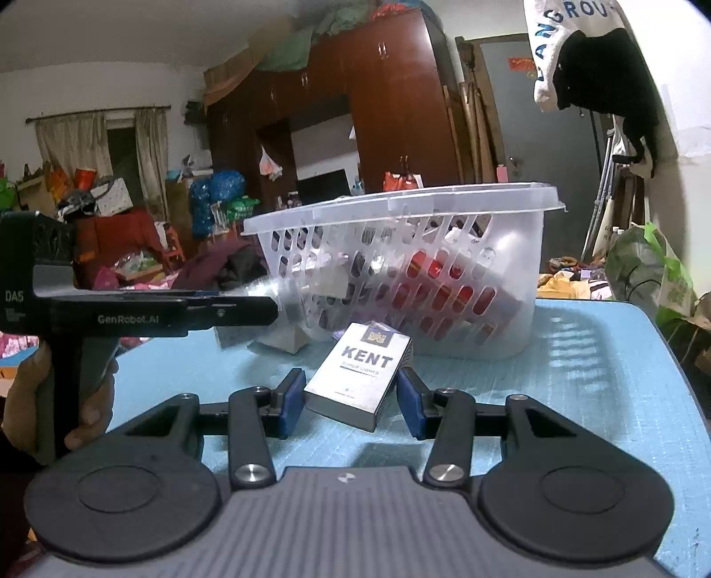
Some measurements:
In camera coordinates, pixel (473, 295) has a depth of 22.8 cm.
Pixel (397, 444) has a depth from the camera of 17.7 cm.
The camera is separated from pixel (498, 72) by 195.7 cm.
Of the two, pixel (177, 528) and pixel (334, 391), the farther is pixel (334, 391).
